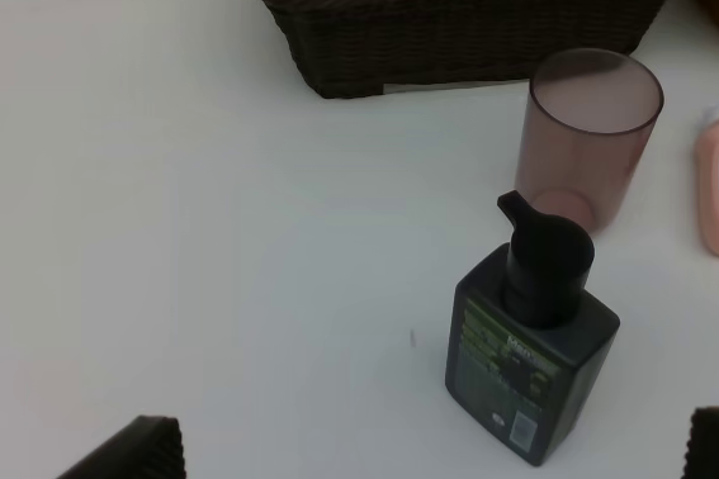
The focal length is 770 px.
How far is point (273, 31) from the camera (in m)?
0.622
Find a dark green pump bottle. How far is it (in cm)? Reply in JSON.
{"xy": [530, 335], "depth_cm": 31.7}
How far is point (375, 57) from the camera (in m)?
0.534
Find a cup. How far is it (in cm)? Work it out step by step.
Pixel: (596, 103)
Endpoints: (527, 109), (640, 158)
Size in the image = √((640 - 527)² + (158 - 109)²) = 123 px
Actual size ≈ 6.9 cm
Depth = focal length × actual size / size in the image = 770 × 6.9 / 123 = 43.2 cm
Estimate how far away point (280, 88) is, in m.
0.579
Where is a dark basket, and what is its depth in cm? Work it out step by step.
Pixel: (373, 14)
Endpoints: (275, 19), (652, 19)
Size in the image = 652 - 275 = 377 px
Actual size ≈ 25.8 cm
Depth = focal length × actual size / size in the image = 770 × 25.8 / 377 = 52.7 cm
